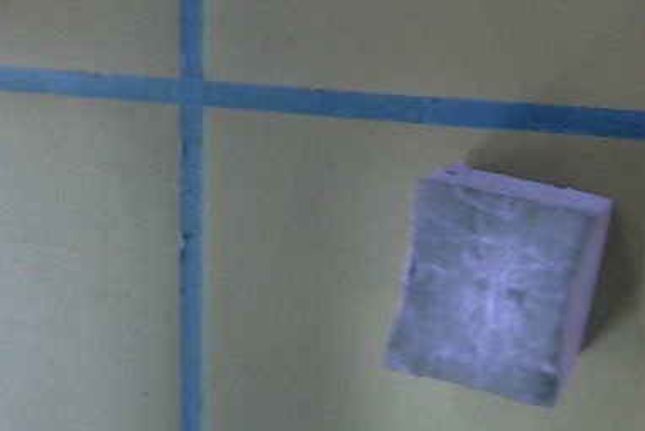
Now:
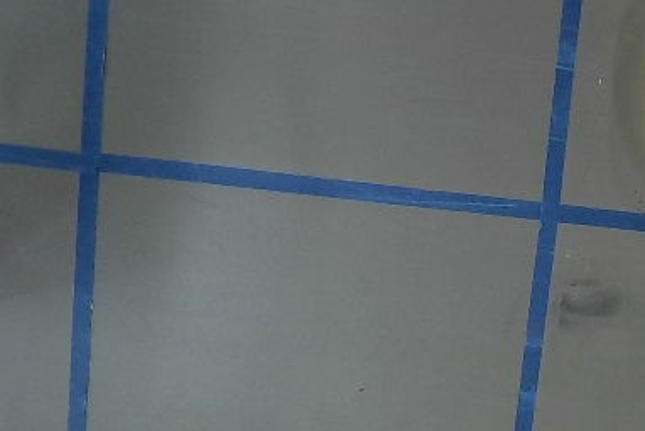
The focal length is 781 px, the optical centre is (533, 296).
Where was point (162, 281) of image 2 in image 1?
out of view
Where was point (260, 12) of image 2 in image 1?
out of view
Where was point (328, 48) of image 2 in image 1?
out of view
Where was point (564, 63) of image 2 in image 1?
out of view
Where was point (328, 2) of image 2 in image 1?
out of view
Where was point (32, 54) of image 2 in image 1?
out of view
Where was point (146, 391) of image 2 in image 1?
out of view
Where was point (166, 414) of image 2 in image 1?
out of view
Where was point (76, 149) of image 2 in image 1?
out of view
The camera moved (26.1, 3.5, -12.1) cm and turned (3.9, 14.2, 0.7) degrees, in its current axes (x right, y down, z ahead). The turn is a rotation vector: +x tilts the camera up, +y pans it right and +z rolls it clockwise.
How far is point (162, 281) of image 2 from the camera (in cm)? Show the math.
In image 1: out of view, so can't triangulate
Depth ~ 41.6 cm
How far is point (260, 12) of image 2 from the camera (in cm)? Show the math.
In image 1: out of view, so can't triangulate
Depth ~ 40.0 cm
